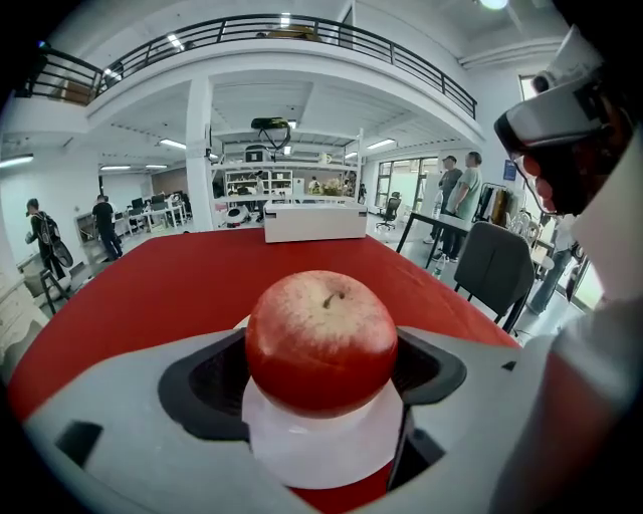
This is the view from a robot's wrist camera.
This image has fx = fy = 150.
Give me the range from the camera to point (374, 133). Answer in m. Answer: 3.465
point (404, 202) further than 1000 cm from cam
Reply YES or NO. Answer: NO
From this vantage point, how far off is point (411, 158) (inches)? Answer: 181.5
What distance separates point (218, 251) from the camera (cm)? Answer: 29.0
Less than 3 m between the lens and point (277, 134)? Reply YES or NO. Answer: YES
